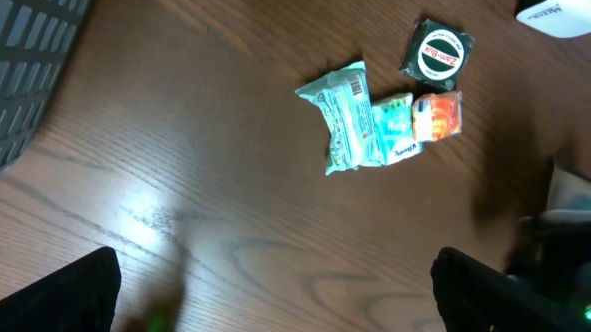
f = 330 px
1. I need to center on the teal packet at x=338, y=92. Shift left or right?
right
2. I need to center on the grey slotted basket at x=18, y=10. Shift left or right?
left
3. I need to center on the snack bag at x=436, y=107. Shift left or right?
right
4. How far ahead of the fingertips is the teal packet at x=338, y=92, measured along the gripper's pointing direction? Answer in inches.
10.5in
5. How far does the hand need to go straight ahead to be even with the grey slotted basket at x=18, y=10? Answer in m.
0.147m
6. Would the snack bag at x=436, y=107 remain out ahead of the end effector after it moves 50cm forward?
no
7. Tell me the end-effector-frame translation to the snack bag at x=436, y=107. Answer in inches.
7.1in to the right, 1.6in down, 10.7in forward
